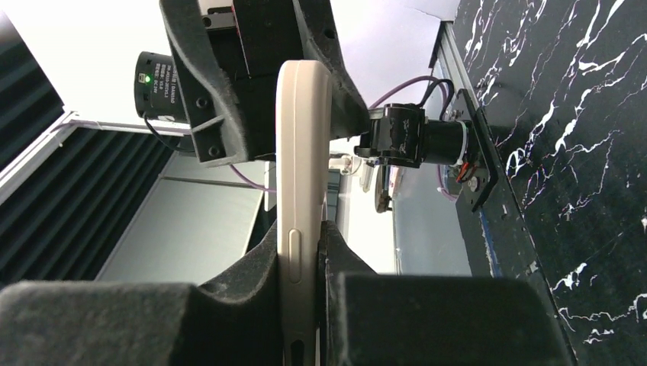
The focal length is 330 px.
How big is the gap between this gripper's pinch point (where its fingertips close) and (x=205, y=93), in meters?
0.108

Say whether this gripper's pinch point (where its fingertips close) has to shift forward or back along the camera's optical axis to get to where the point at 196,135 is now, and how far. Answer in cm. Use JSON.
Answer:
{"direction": "forward", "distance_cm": 4.6}

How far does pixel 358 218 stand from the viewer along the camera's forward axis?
254.9 cm

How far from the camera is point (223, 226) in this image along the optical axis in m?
3.082

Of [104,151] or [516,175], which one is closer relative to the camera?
[516,175]

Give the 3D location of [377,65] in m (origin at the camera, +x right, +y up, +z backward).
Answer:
(0.117, 0.264, -0.724)

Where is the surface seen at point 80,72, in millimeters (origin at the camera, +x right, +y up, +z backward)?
(-598, 281, -802)

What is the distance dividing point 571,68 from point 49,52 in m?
1.011

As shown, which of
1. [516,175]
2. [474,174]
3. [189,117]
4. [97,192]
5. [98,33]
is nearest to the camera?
[189,117]

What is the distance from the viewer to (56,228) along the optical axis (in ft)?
7.557

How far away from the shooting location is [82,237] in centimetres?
258.9

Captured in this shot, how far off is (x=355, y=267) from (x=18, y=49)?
2731 millimetres

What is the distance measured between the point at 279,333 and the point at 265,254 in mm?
23

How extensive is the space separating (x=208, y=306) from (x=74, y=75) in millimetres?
1024

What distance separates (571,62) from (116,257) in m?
3.356

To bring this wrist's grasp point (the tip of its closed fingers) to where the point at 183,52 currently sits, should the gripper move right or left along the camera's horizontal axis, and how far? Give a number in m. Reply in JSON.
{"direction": "left", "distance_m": 0.067}

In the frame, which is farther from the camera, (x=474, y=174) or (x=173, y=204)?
(x=173, y=204)

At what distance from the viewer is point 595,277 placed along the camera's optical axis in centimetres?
21.8

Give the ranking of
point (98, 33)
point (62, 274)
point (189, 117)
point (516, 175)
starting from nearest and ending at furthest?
point (189, 117)
point (516, 175)
point (98, 33)
point (62, 274)

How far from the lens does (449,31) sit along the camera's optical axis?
62.7cm

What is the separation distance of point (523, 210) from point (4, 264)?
2.808 metres

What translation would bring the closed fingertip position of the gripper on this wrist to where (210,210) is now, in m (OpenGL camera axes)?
(-1.082, -0.218, -3.035)

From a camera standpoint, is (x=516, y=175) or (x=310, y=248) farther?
(x=516, y=175)

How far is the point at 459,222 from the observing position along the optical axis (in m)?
0.471

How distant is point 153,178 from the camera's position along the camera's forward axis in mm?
3348

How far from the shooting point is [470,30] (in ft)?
1.644

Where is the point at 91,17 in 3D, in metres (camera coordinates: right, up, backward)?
(-0.499, 0.362, -0.702)
